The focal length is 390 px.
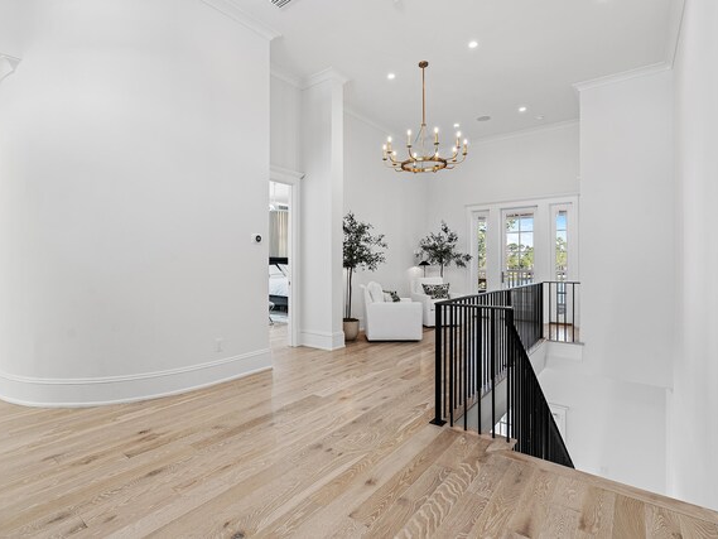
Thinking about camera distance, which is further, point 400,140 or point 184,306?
point 400,140

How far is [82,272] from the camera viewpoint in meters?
3.15

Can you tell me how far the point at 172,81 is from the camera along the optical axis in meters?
3.51

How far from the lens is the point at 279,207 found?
435 inches

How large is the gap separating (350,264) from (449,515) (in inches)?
178

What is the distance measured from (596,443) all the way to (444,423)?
4.63 meters

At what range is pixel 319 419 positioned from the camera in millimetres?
2903

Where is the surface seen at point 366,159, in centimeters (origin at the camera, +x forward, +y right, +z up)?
(710, 13, 201)

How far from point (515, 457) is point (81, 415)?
10.2 ft

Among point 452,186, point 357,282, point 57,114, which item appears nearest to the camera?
point 57,114

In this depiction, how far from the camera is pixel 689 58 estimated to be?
3.43 m

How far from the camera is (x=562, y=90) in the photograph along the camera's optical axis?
5910mm

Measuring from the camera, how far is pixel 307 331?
5.57m

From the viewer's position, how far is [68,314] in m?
3.13

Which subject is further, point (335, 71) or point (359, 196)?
point (359, 196)

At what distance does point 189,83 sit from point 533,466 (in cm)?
411

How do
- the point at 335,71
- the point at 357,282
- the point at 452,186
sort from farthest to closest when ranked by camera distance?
1. the point at 452,186
2. the point at 357,282
3. the point at 335,71

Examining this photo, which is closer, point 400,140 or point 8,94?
point 8,94

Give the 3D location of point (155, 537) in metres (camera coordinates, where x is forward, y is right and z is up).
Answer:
(1.62, -0.86, -1.12)

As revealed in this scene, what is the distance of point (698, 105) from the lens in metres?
3.06

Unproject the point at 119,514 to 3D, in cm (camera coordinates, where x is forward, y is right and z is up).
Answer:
(177, -111, -113)

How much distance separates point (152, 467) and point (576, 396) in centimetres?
587

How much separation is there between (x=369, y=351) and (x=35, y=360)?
11.7ft
